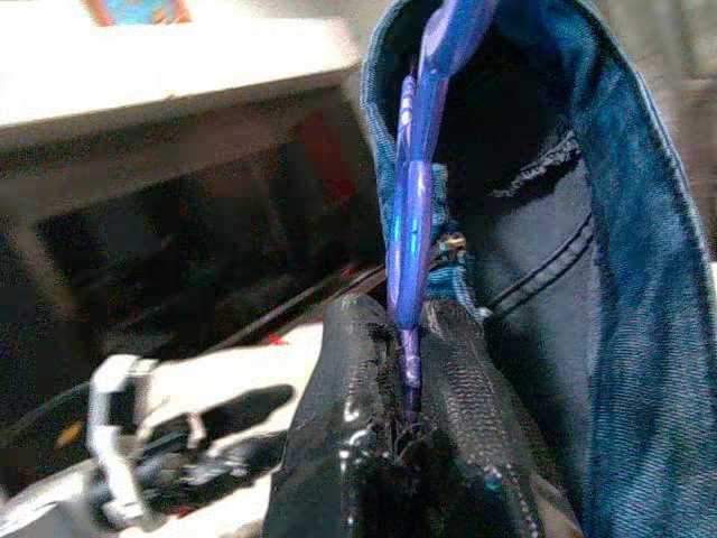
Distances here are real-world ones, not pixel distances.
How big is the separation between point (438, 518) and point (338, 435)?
0.02 meters

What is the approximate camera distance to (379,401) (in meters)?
0.06

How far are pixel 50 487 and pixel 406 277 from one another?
0.35 meters

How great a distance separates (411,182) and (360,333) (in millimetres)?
31

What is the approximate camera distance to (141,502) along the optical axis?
298 millimetres

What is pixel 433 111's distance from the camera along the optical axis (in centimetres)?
8.7

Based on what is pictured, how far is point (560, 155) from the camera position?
181mm

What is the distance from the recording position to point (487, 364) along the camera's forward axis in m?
0.07

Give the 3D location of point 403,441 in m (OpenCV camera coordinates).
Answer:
(0.006, 0.024, 0.062)

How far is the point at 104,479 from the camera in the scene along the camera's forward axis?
30.9 centimetres

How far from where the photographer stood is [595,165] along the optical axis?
16.4cm

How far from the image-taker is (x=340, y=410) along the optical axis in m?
0.06

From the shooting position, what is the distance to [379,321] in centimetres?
7.8

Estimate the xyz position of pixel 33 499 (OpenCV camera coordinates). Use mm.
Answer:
(-223, 158, 308)

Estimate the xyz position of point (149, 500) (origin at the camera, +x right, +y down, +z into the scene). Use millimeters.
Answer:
(-141, 157, 302)
